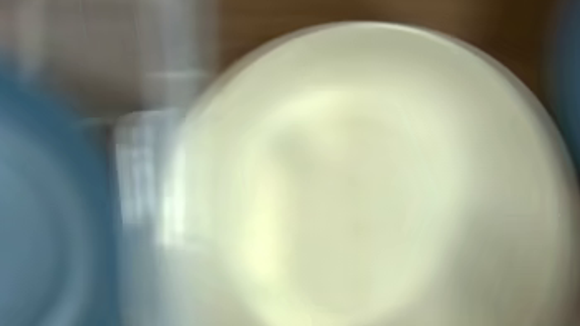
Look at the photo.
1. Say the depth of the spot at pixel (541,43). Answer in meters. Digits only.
0.323
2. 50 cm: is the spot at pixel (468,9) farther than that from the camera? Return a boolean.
False
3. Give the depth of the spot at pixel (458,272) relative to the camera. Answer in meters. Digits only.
0.314
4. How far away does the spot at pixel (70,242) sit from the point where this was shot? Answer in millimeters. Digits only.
283
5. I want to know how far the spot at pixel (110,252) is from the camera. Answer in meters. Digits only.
0.285
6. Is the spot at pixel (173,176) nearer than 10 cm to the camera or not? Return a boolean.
False
